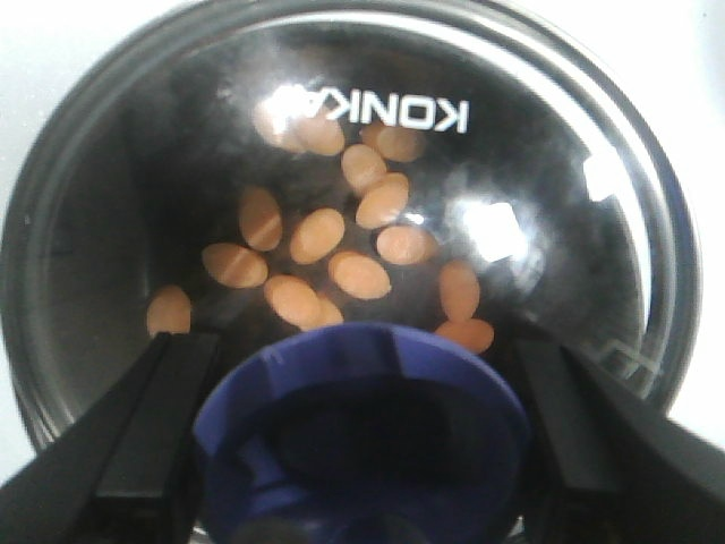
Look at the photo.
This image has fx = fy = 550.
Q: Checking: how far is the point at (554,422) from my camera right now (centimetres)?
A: 8.6
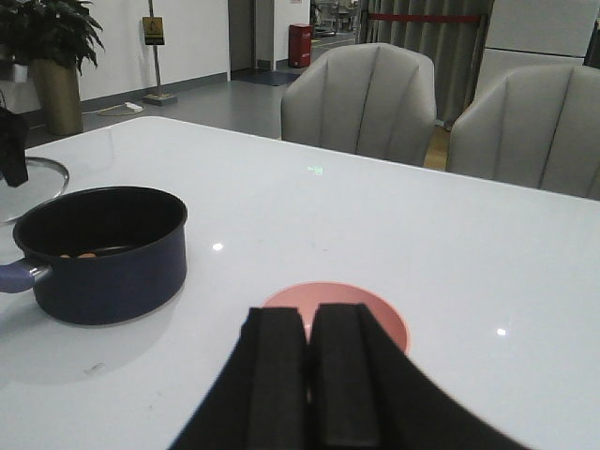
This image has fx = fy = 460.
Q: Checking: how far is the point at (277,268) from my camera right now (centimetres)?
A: 58.1
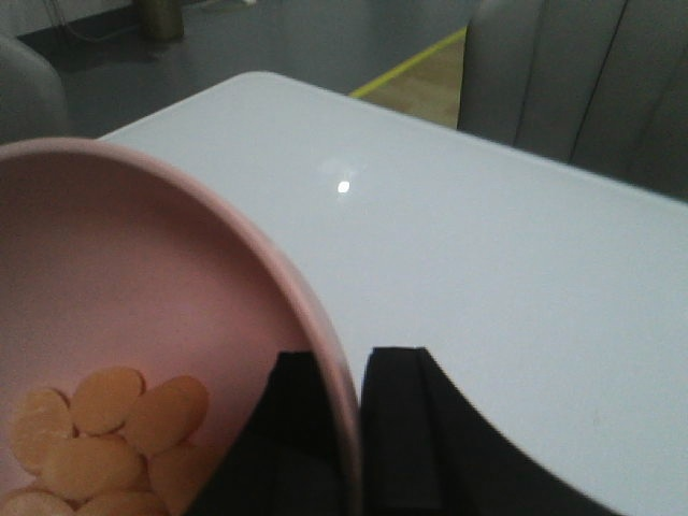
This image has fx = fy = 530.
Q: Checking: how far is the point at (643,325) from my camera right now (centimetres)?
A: 42.9
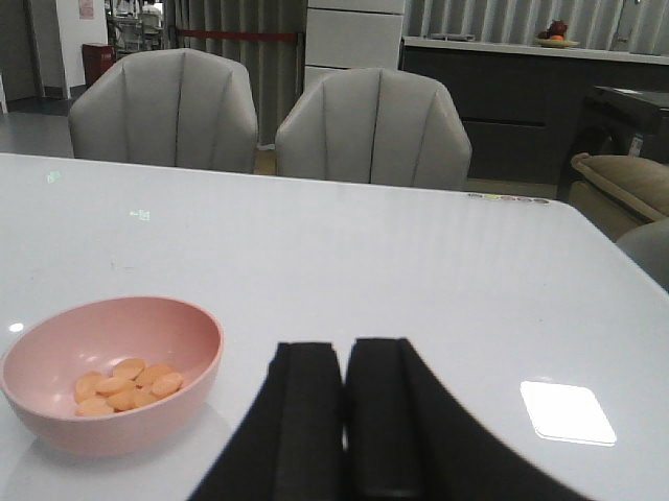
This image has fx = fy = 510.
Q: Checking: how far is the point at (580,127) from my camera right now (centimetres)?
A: 200.2
